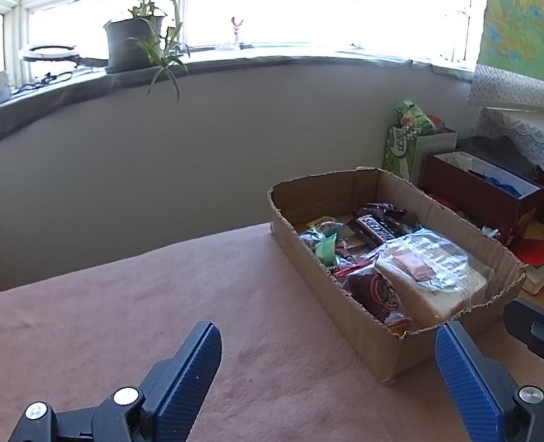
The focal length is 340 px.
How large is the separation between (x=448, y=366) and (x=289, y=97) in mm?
782

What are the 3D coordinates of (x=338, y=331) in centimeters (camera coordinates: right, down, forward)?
(5.8, 9.9, 29.2)

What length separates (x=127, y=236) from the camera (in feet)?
2.568

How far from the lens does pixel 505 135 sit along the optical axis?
99.7cm

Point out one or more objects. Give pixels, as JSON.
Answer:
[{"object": "box", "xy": [336, 315]}]

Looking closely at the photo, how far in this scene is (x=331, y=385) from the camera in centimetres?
24.2

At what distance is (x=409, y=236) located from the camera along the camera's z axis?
1.114 ft

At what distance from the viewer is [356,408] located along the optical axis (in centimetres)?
22.1

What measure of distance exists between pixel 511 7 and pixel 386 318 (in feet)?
4.195

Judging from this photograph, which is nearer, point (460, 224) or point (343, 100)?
point (460, 224)

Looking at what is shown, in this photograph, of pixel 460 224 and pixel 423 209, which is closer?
pixel 460 224

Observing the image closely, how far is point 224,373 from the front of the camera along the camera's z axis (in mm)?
259

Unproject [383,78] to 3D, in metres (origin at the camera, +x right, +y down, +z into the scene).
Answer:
(0.295, -0.398, 0.857)

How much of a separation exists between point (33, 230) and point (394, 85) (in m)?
1.012

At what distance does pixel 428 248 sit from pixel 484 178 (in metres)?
0.705

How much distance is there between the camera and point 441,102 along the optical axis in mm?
968

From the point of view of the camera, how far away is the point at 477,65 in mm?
903

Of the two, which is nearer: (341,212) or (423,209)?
(423,209)
